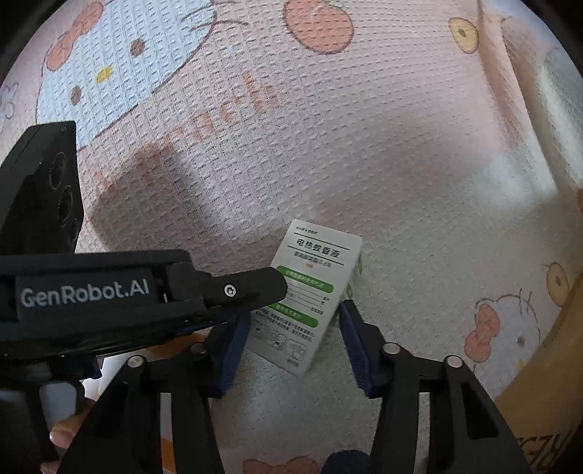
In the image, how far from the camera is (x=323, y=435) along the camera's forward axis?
0.115 metres

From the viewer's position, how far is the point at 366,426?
0.112m

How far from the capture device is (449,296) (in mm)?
126

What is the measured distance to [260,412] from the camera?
0.133 meters

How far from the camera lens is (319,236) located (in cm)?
12.2
